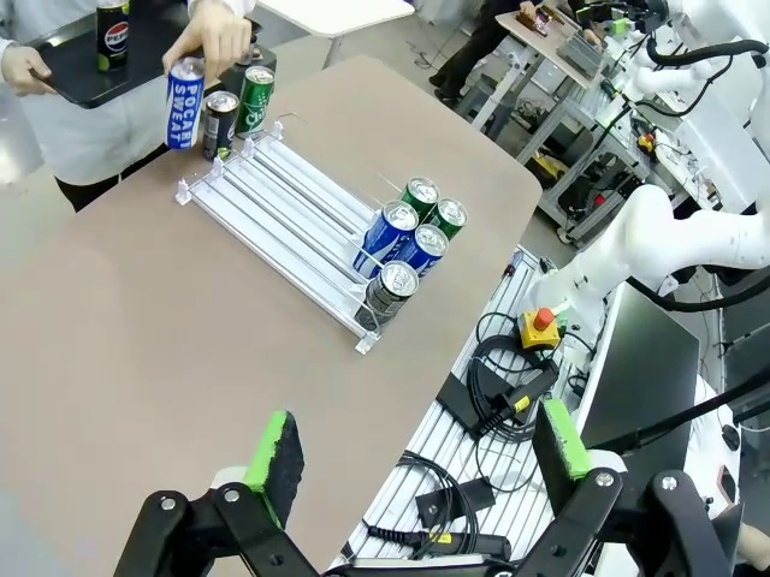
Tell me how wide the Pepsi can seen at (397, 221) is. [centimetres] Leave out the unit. 4.9
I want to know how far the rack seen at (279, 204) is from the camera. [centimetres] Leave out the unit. 68.2
